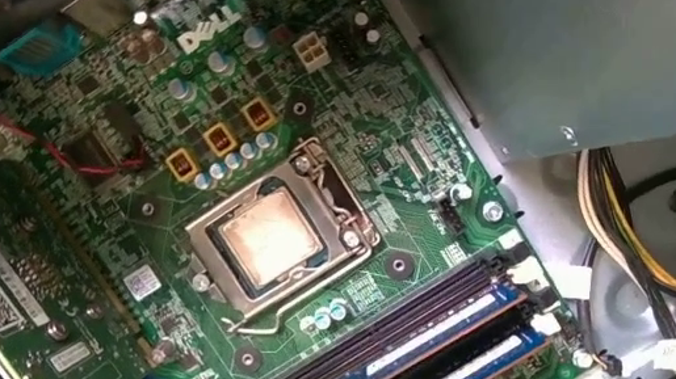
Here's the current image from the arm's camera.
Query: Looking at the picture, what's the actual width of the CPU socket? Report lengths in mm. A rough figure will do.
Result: Maybe 70 millimeters.
